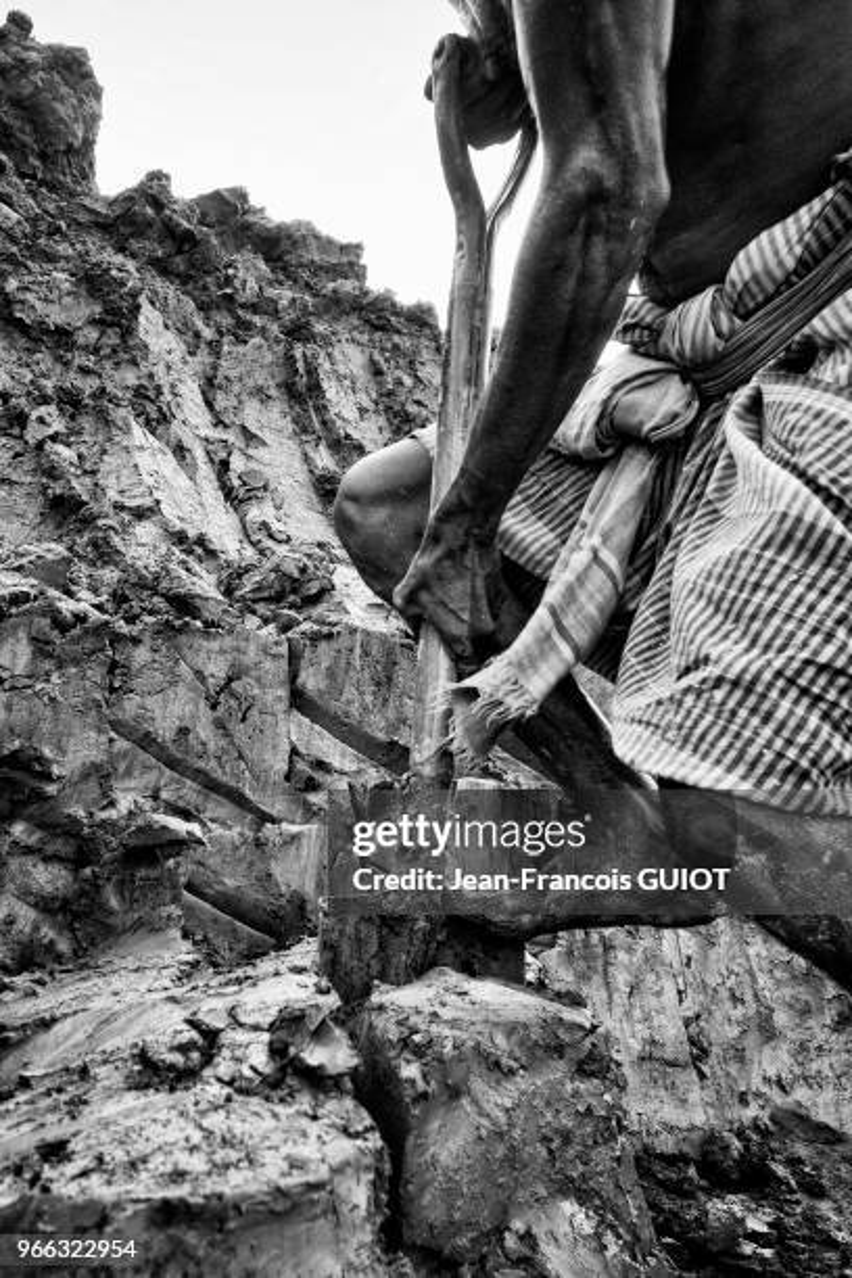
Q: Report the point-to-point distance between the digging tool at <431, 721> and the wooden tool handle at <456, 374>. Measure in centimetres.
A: about 28.2cm
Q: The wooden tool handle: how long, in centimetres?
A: about 58.1cm
